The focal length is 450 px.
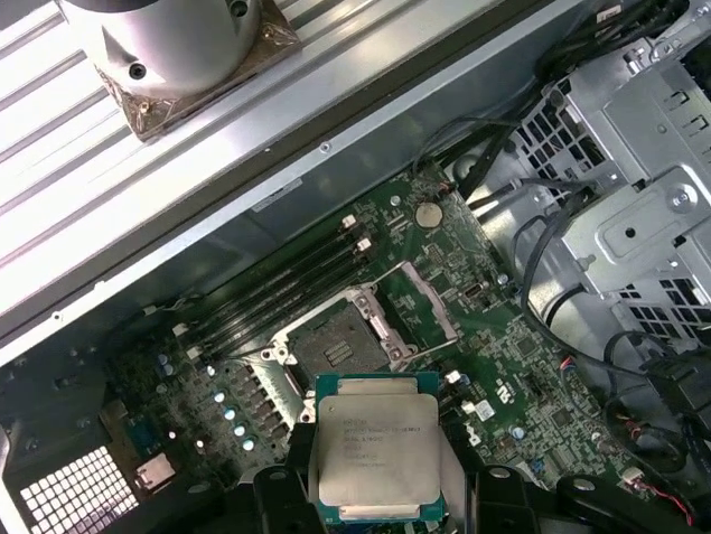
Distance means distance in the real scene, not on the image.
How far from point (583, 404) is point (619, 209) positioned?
155mm

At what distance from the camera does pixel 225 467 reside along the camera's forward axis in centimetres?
32.8

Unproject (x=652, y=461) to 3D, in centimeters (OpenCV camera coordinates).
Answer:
(21.8, 14.3, 32.2)

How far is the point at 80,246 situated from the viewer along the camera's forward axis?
0.366 meters

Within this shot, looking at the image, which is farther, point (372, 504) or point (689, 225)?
point (689, 225)

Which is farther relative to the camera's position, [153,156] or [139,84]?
[153,156]

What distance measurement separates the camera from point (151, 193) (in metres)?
0.370

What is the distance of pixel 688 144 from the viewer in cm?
26.1

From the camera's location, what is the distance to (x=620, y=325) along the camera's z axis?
13.81 inches

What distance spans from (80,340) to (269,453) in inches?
6.05

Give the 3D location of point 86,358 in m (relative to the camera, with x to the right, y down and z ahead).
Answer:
(-0.173, 0.059, 0.282)

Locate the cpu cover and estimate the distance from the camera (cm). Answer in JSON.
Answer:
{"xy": [434, 301], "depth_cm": 33.3}

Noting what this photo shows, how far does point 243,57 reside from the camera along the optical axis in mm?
363

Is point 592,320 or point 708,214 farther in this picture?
point 592,320

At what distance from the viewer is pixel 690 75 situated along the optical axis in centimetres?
26.7

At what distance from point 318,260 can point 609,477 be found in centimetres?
27.0

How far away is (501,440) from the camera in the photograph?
327 mm

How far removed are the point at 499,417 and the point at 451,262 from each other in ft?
0.396
